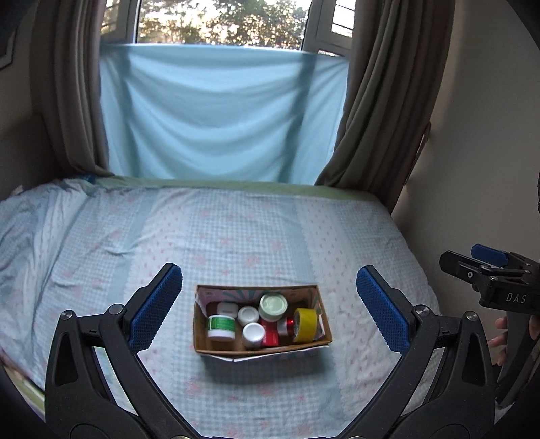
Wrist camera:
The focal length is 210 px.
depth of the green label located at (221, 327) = 41.7 cm
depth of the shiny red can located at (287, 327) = 45.8 cm
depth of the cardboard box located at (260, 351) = 36.5 cm
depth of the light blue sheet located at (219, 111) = 91.8 cm
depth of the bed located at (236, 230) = 73.6 cm
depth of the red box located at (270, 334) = 45.0 cm
